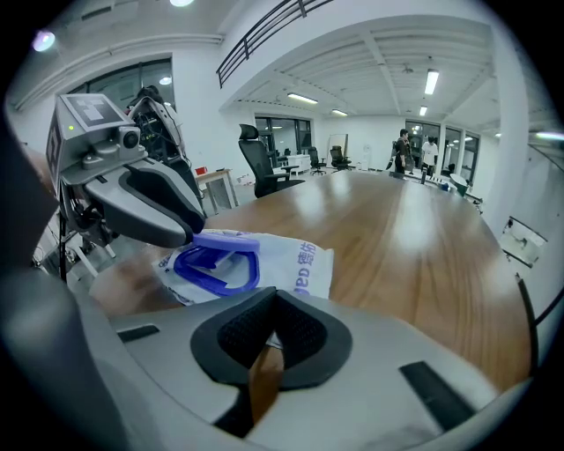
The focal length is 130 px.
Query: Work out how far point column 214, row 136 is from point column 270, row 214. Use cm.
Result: 450.8 centimeters
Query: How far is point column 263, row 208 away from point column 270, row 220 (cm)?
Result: 6.2 centimeters
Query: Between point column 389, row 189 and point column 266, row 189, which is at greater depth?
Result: Point column 266, row 189
